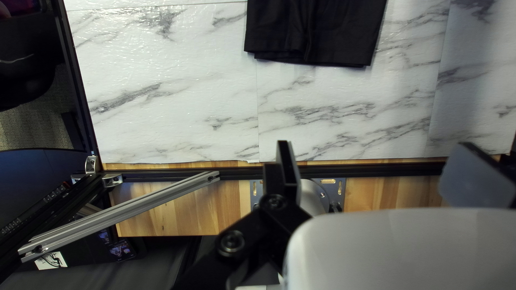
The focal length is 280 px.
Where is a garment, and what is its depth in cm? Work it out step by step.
Pixel: (319, 32)
Endpoints: (245, 33), (378, 33)
Size in pixels = 378 - 245 = 133 px
Physical size ≈ 20.8 cm
Depth = focal length · physical size / size in pixels = 280 · 20.8 / 133 = 43.8 cm
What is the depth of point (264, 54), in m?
0.461
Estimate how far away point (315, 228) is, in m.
0.076
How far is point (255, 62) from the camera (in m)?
0.479
